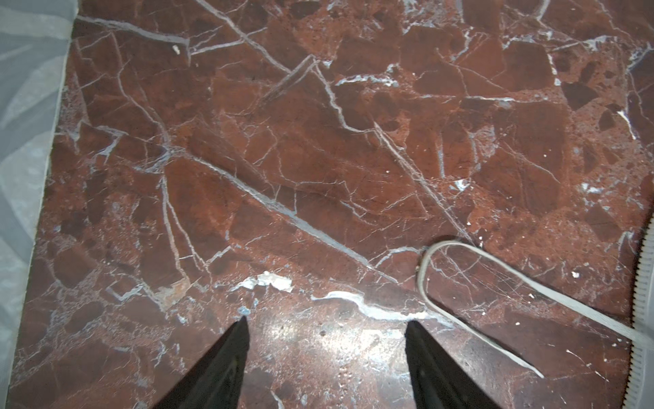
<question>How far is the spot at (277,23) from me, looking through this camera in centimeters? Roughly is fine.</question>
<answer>roughly 21 cm</answer>
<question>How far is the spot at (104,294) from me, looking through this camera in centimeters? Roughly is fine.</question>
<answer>roughly 21 cm</answer>
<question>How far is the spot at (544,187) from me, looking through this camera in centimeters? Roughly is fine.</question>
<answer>roughly 20 cm</answer>
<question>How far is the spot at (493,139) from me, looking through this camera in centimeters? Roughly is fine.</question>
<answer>roughly 20 cm</answer>
